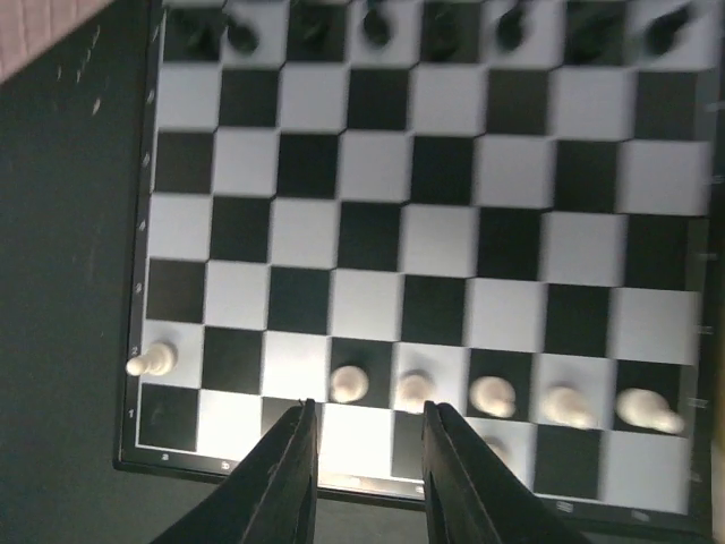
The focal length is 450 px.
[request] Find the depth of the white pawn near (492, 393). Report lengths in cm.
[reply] 19.2cm
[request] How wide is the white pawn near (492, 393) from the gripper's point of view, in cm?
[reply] 1.8cm
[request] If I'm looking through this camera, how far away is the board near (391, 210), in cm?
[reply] 20.4cm
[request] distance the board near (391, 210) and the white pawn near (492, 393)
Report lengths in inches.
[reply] 3.6in
